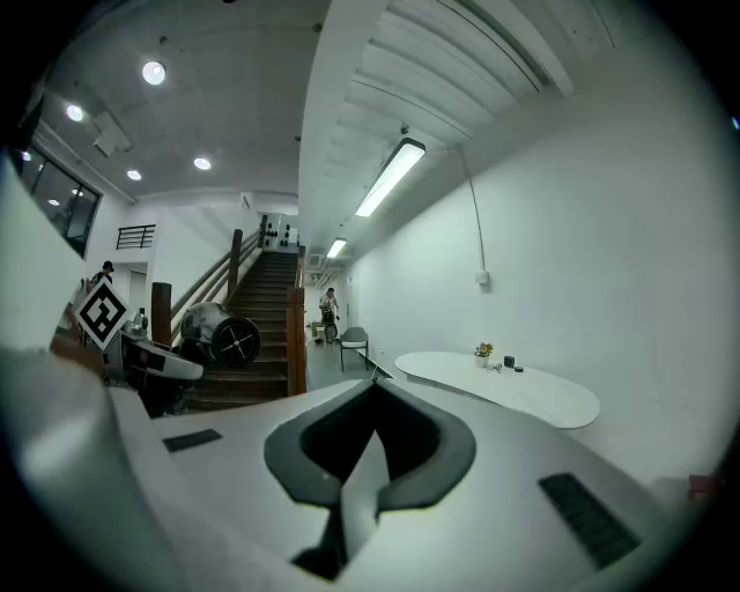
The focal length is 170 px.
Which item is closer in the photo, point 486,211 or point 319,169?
point 486,211

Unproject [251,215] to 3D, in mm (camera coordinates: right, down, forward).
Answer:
(-3205, -2075, 3864)

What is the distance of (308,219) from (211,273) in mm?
1803

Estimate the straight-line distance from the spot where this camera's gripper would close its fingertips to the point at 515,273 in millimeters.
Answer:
1226

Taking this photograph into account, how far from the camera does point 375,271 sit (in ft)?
9.620

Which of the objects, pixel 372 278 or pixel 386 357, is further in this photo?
pixel 372 278

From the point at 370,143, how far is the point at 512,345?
6.386 feet

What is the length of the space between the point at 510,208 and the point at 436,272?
0.833 metres

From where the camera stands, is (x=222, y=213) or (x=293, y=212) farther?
(x=293, y=212)

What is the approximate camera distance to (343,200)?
2.224 m

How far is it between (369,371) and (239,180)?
6.339m

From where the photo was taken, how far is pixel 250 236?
3.597 m

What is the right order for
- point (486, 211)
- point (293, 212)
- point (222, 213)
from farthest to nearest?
point (293, 212) → point (222, 213) → point (486, 211)

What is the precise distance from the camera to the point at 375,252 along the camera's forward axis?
295.2 cm

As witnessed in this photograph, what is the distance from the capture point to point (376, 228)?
294.8 centimetres

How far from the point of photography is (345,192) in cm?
204.2

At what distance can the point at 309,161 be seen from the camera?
1.210 meters

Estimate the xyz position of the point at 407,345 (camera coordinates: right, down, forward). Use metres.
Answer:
(0.410, 0.604, 2.003)

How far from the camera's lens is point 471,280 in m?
1.242

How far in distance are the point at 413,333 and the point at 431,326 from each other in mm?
331

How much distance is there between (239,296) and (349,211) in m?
2.579

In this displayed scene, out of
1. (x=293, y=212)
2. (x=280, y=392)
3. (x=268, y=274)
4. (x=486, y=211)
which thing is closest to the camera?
(x=486, y=211)

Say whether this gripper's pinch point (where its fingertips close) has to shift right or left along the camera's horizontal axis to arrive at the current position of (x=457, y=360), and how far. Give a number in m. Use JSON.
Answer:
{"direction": "right", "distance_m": 0.601}

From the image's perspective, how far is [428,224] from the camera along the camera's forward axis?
1.702 m

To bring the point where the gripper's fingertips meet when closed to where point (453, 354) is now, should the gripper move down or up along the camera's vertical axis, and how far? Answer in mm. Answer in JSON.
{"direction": "down", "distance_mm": 418}

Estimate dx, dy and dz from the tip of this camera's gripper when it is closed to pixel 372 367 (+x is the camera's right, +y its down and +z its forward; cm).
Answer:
(0.8, 122.5, 282.2)

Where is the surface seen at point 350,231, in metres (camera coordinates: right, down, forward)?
(-0.421, -1.198, 3.246)
